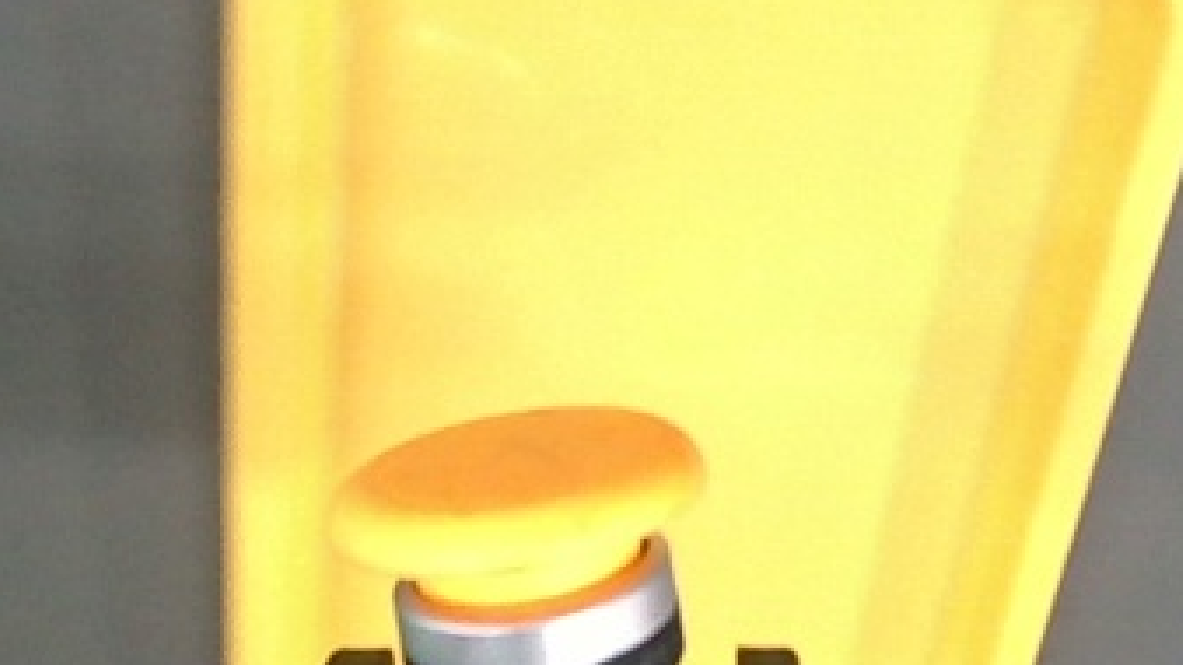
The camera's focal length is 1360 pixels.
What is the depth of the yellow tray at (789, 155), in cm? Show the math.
Actual span ≈ 26.8 cm
Opposite edges: (226, 291), (1132, 331)
Span in the image = sqrt((1132 - 226)^2 + (331 - 291)^2) = 907 px
Depth = focal length * actual span / span in the image = 1360 * 26.8 / 907 = 40.2 cm
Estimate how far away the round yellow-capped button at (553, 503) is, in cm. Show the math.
Actual span ≈ 3.8 cm
Opposite edges: (333, 535), (700, 483)
Span in the image = sqrt((700 - 333)^2 + (535 - 483)^2) = 371 px
Depth = focal length * actual span / span in the image = 1360 * 3.8 / 371 = 13.9 cm
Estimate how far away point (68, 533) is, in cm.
44.1
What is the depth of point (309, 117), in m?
0.370
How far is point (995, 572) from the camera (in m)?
0.456
